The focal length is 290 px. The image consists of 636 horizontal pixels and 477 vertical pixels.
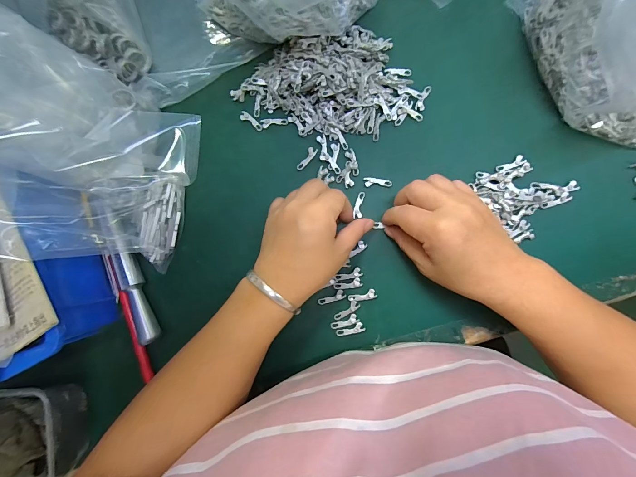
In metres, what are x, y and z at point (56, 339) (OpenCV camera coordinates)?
(-0.210, 0.081, 0.237)

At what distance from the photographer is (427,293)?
0.986 feet

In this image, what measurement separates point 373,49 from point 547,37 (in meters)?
0.17

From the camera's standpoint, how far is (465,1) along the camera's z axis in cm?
30.9

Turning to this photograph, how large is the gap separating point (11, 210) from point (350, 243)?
280mm

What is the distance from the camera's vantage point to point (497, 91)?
30.3 centimetres

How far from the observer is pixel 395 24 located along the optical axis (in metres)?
0.32

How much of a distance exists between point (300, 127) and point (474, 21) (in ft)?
0.70

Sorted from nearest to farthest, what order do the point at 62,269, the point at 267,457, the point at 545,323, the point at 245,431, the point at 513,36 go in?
the point at 267,457 → the point at 245,431 → the point at 545,323 → the point at 62,269 → the point at 513,36

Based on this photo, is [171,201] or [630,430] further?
[171,201]

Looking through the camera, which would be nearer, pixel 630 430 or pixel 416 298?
pixel 630 430

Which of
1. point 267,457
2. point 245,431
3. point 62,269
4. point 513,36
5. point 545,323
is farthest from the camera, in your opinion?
point 513,36

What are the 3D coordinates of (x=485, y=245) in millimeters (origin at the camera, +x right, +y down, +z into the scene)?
(130, 5, 229)

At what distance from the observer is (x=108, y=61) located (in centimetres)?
31.9

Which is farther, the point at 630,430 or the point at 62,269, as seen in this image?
the point at 62,269

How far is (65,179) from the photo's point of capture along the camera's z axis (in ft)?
0.89

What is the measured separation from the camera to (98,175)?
0.29 m

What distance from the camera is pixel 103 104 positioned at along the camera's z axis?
26.3 cm

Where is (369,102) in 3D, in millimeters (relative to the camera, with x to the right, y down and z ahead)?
(52, -139, 302)

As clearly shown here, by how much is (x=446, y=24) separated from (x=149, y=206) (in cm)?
36.7

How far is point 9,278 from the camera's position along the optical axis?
231 mm

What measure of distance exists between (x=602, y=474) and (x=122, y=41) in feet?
1.64

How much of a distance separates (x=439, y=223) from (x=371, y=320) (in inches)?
4.89
